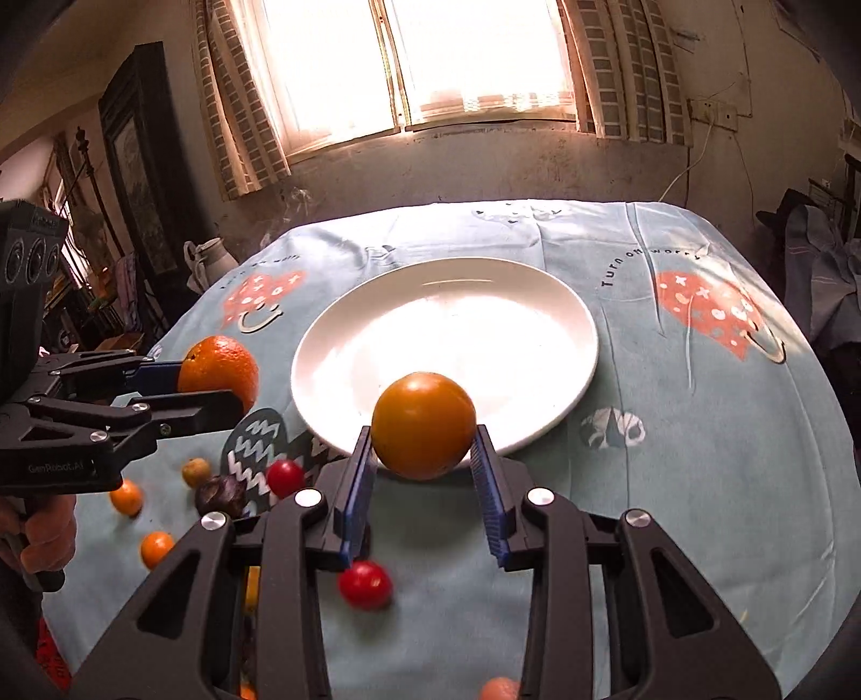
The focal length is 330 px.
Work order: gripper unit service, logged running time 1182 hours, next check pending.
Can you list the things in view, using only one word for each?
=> Plate, fruit, grippers, tablecloth, window, curtains, hand, wall
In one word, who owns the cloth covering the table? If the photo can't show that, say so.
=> Unknown
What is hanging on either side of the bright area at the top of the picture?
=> Patterned window curtains
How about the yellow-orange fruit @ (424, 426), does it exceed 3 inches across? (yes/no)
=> no
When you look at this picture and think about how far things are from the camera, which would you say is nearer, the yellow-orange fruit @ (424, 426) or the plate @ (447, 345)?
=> yellow-orange fruit
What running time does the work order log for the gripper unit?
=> The work order logs a running time of 1182 hours.
